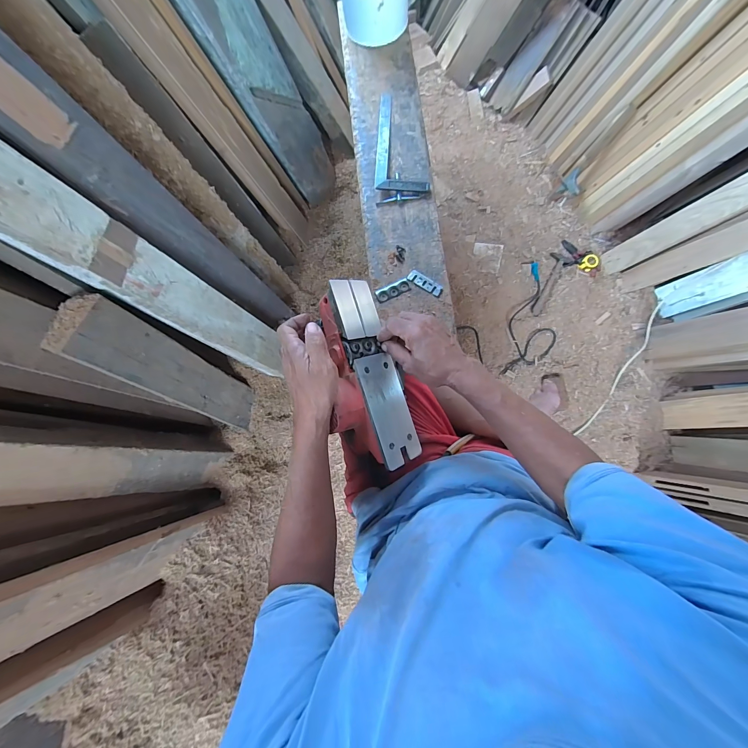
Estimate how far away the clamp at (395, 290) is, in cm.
74.0
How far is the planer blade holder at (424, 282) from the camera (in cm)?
73.6
